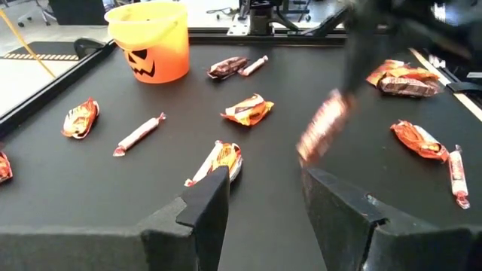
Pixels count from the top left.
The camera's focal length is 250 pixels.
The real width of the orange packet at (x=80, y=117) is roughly 40 millimetres.
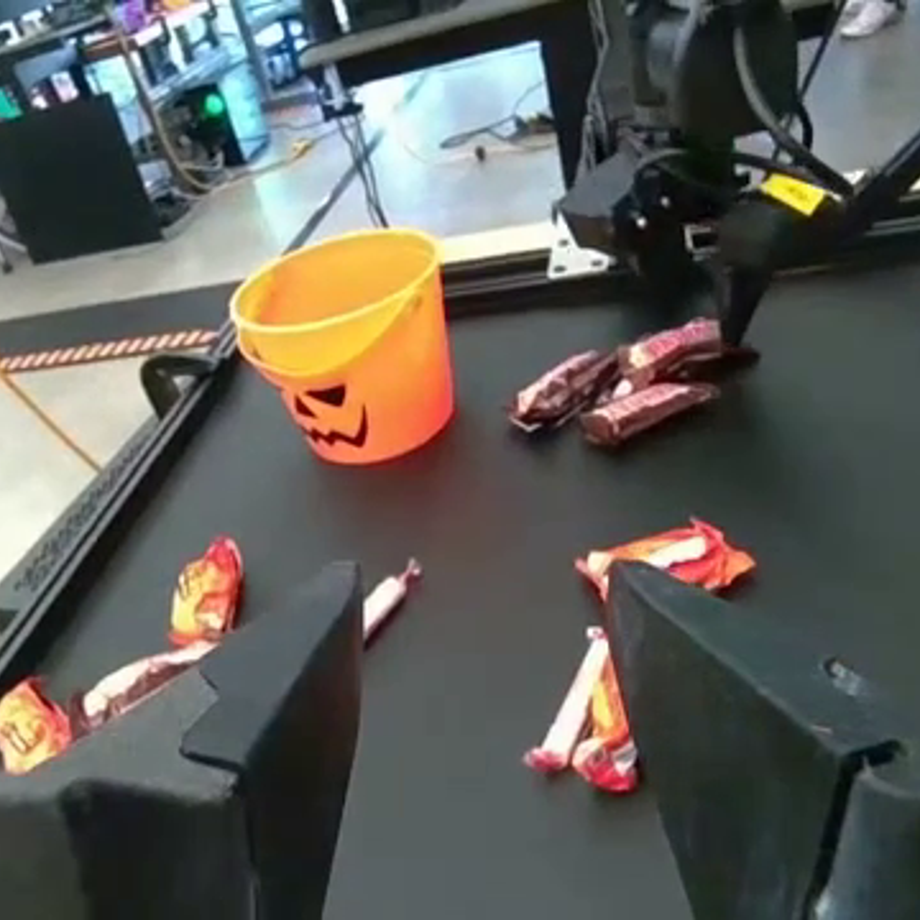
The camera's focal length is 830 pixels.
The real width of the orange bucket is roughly 124 millimetres.
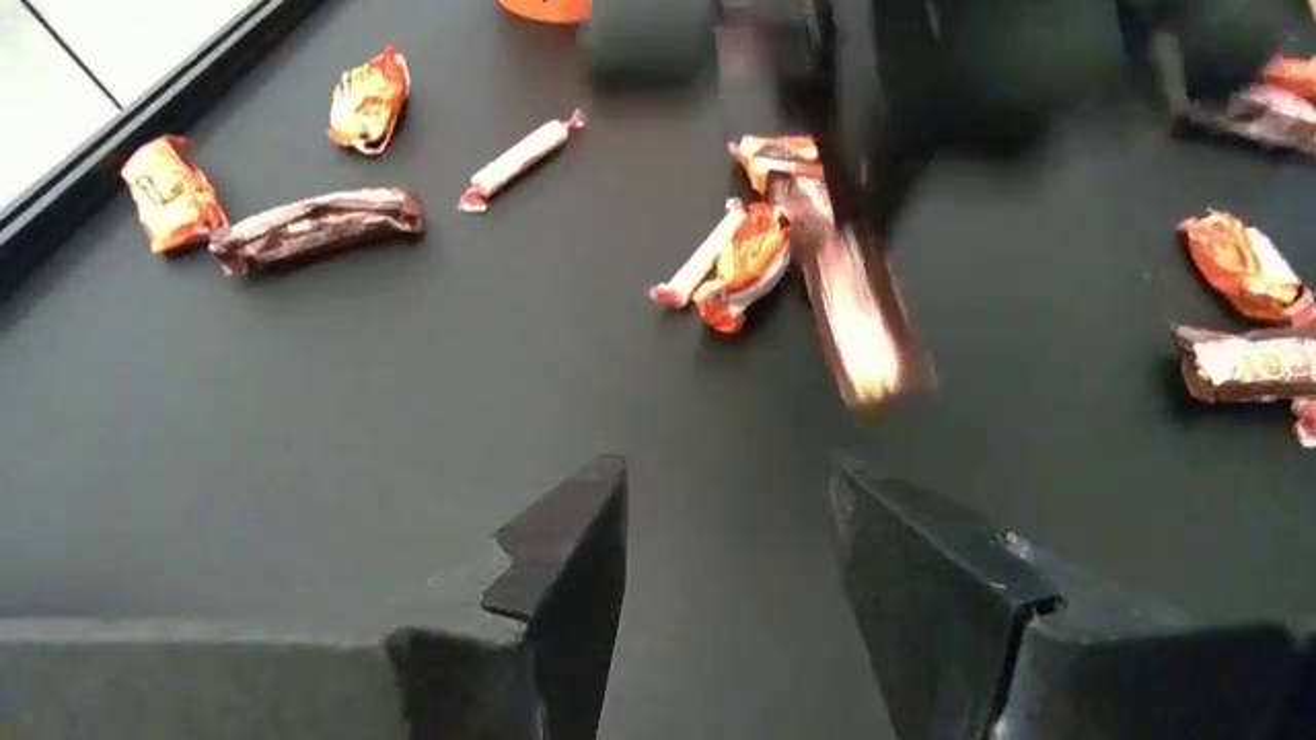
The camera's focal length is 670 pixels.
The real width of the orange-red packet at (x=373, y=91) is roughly 37 millimetres.
